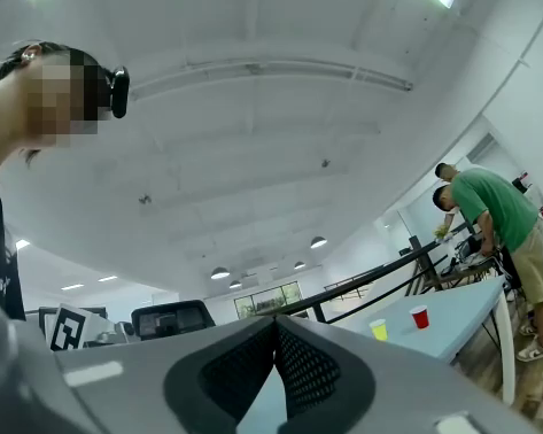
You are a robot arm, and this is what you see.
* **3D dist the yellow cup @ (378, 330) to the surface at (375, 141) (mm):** 4188
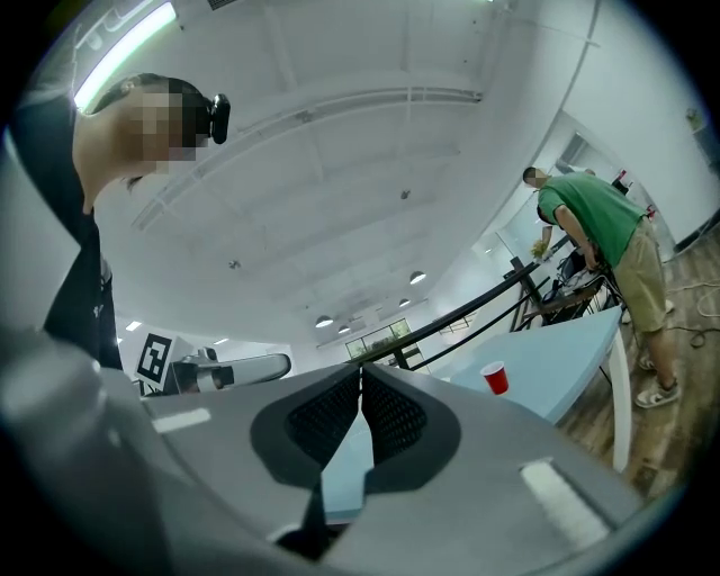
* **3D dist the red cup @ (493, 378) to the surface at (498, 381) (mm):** 23
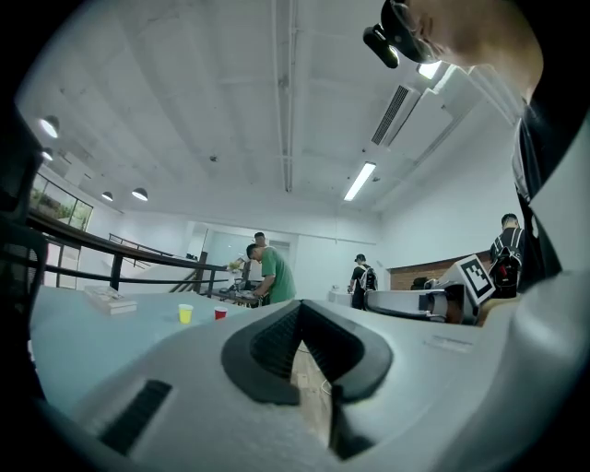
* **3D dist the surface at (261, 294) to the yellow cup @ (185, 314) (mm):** 1046
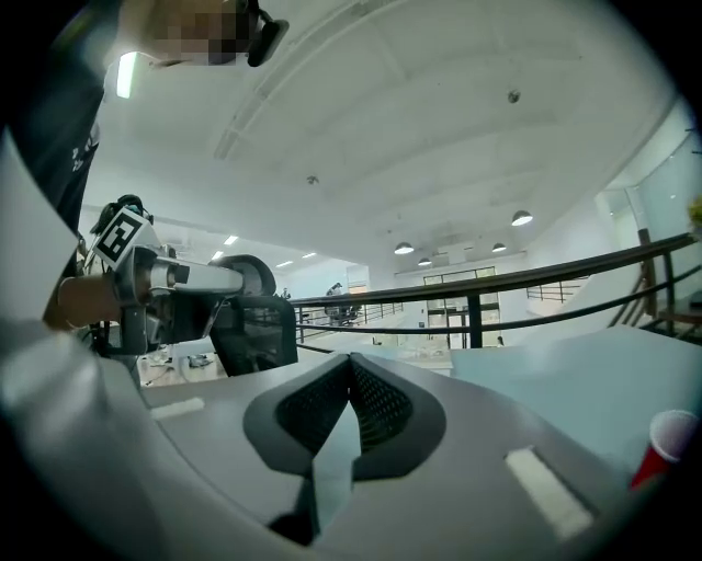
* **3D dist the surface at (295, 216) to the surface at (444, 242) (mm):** 5511
